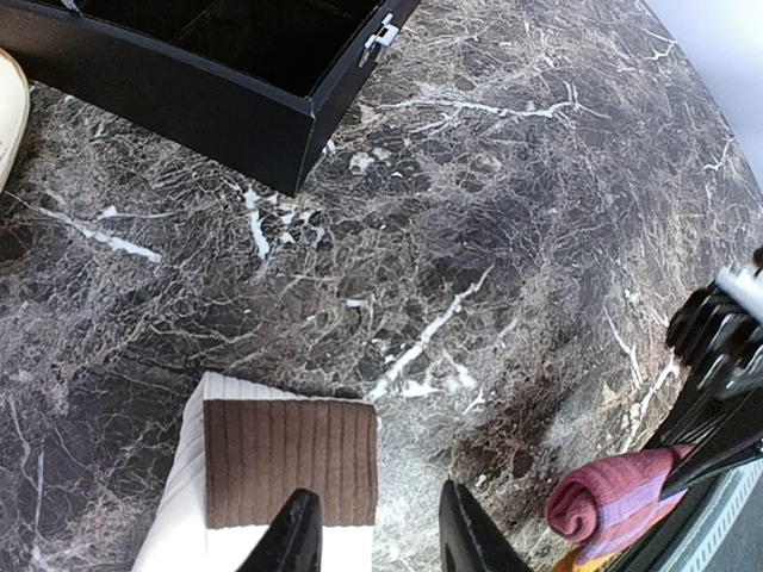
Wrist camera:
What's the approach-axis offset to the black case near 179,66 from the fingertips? about 0.10 m
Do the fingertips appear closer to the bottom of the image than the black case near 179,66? yes
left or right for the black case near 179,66 left
